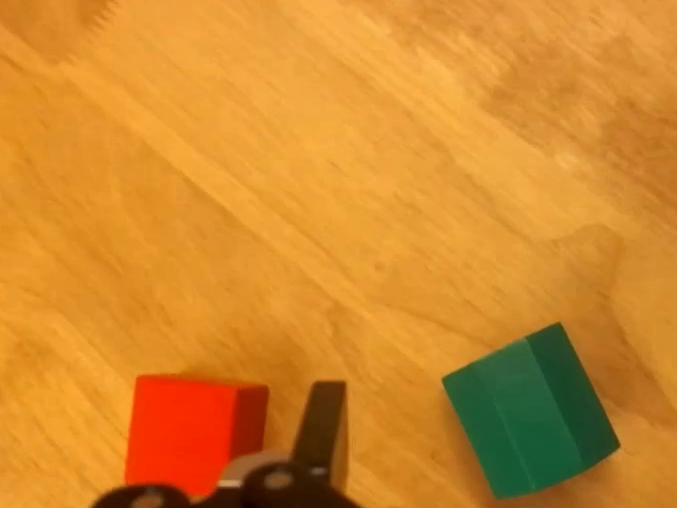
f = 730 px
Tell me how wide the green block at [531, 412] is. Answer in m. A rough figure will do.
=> ~0.04 metres.
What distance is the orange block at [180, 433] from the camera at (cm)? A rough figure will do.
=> ~22 centimetres.
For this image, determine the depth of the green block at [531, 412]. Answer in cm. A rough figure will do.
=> ~19 centimetres.
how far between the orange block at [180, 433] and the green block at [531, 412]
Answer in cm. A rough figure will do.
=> ~10 centimetres.
